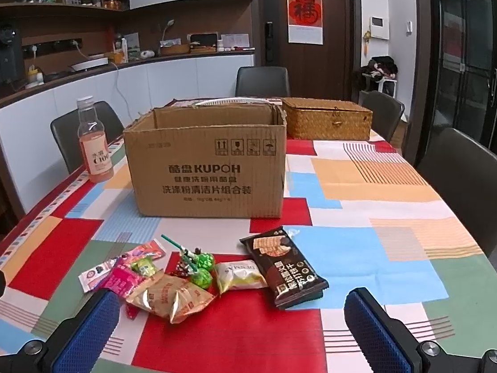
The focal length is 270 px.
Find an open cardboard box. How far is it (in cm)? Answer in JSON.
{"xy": [206, 173], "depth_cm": 38.4}
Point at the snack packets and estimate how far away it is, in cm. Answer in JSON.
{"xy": [241, 275], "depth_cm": 29.2}
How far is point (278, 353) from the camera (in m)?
0.235
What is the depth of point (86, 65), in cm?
132.3
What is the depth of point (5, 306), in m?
0.267
